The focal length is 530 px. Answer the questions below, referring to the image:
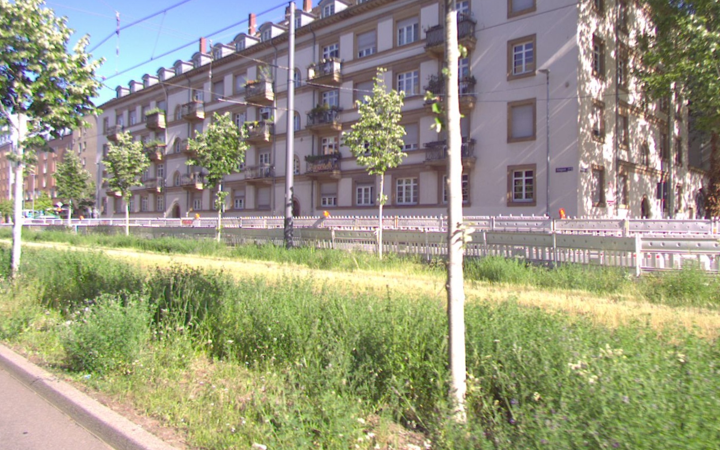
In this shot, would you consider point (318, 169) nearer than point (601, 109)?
No

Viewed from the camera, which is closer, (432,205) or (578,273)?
(578,273)

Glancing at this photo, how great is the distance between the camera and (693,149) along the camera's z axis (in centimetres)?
4366

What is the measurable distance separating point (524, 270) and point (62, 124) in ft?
33.1

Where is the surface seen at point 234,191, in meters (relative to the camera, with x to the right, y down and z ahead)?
(-10.40, -2.75, 45.65)

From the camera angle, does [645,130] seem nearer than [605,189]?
No

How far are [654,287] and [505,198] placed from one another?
16975 mm

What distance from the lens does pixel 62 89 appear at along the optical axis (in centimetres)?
1114

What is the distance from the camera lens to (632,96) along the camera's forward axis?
2910cm

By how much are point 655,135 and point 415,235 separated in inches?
914

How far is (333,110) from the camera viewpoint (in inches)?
1395

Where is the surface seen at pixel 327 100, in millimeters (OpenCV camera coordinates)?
(-2245, -8450, 37434)

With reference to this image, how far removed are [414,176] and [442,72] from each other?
28.1 metres

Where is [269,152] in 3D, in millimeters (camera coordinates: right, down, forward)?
(-6900, -5460, 41986)

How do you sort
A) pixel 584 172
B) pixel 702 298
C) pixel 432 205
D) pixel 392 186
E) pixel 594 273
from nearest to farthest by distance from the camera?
pixel 702 298 < pixel 594 273 < pixel 584 172 < pixel 432 205 < pixel 392 186

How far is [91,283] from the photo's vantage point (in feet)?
31.5

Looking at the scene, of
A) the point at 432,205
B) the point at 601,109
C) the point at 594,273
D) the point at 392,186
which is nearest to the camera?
the point at 594,273

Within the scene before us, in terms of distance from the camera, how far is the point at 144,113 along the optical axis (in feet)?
196

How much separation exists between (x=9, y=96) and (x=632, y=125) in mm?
28870

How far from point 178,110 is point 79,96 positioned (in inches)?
1787

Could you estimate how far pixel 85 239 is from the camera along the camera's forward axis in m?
32.7

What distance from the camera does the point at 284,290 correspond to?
12.0 meters

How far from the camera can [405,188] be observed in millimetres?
32045
